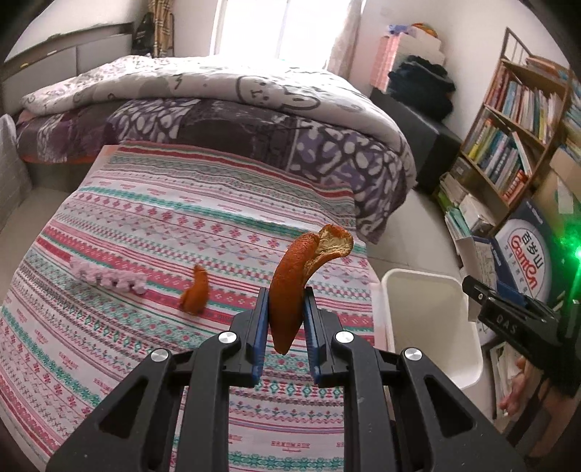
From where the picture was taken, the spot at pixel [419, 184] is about 109.5 cm away.
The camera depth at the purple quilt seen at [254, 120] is 43.2 cm.
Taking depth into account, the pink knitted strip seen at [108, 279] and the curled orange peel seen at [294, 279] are 26.2 cm apart.
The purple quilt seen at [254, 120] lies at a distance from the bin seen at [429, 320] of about 59.1 cm.
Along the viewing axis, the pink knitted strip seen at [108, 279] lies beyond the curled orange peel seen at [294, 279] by 11.0 cm.
